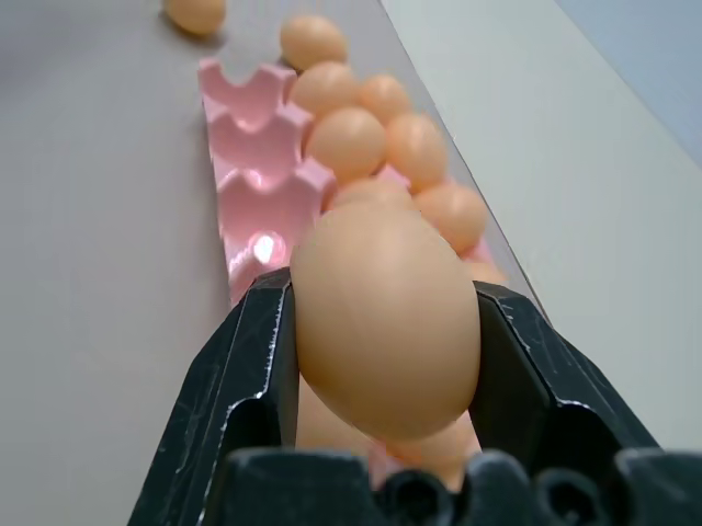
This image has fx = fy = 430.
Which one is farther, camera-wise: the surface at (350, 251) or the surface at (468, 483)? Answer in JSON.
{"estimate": "surface at (350, 251)"}
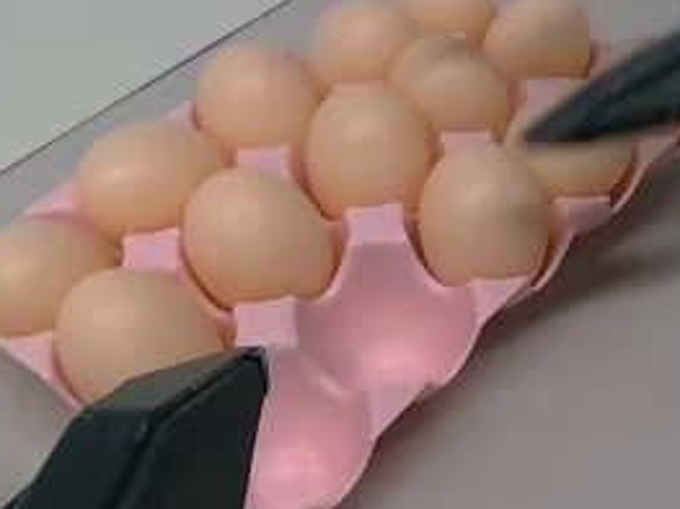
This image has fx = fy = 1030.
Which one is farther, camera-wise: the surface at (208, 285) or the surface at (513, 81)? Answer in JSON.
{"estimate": "surface at (513, 81)"}
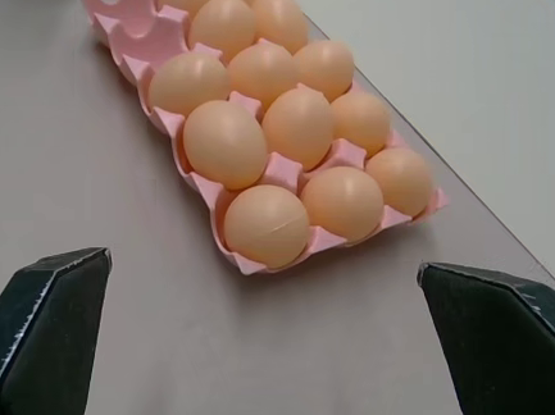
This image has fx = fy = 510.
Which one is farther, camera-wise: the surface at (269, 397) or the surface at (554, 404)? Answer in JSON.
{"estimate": "surface at (269, 397)"}
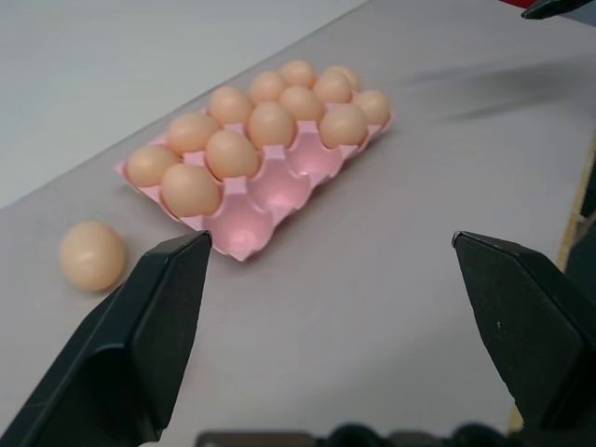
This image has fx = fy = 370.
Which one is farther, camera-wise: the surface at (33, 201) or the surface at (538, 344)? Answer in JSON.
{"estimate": "surface at (33, 201)"}
